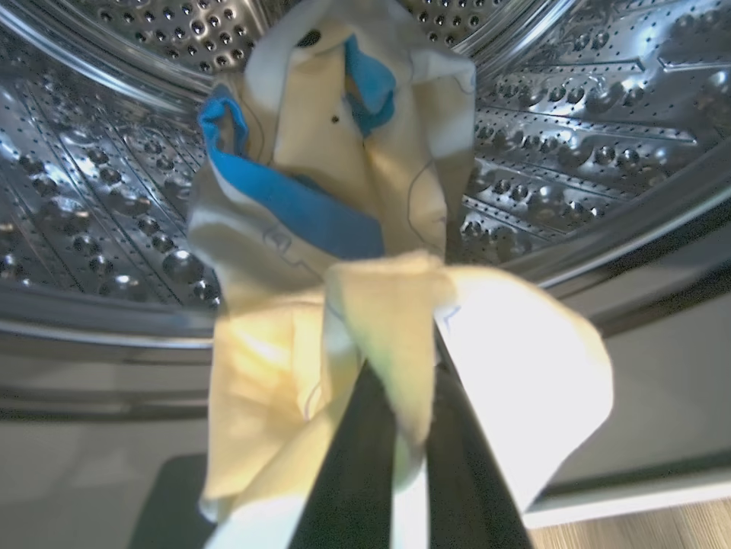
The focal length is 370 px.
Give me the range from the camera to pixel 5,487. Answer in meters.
0.124 m
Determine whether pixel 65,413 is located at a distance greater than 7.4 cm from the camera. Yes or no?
yes
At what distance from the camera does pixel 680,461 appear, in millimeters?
97 mm
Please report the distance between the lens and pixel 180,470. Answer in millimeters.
146 mm
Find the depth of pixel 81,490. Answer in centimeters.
13.3 cm
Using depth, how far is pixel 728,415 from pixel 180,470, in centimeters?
18.0 cm
